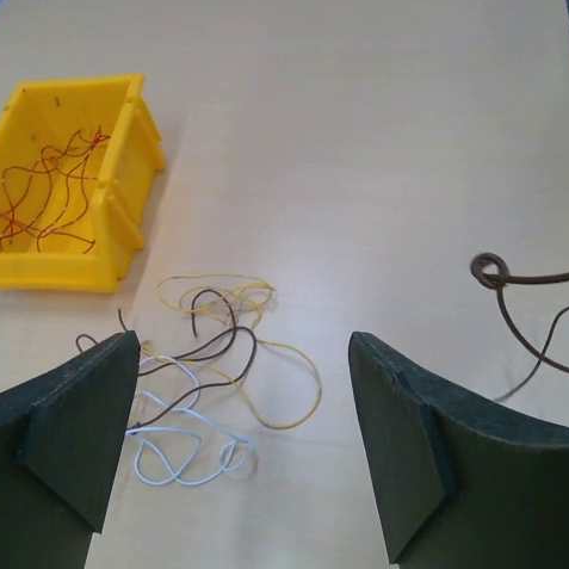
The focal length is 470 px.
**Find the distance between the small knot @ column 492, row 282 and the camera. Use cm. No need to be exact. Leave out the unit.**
33

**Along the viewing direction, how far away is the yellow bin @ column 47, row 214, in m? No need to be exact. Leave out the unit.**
0.42

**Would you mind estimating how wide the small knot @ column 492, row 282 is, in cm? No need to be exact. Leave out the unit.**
3

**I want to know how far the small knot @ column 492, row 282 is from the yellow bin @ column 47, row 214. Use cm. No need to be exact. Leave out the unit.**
38

